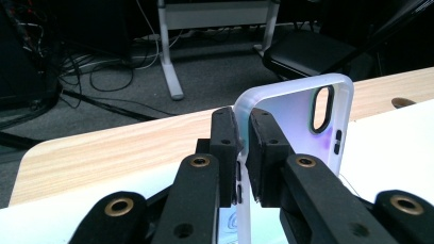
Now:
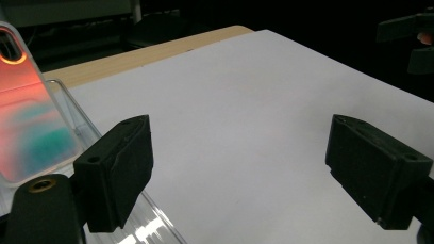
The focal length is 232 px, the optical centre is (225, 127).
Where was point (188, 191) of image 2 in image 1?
out of view
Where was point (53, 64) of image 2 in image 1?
[186, 64]
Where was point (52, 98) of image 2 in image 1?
hidden
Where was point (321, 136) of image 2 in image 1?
out of view
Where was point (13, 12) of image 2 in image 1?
[172, 16]
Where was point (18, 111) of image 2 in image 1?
hidden
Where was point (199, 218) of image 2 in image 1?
out of view
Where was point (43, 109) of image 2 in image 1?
hidden
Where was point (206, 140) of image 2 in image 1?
out of view
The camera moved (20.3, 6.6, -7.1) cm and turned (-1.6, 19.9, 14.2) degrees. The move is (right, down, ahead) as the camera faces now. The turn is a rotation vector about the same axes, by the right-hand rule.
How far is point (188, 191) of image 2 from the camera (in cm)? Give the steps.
Same point in image 1: out of view, so can't triangulate
Estimated depth: about 25.5 cm
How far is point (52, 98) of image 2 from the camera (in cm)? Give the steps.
Same point in image 1: hidden, so can't triangulate
Estimated depth: about 24.4 cm
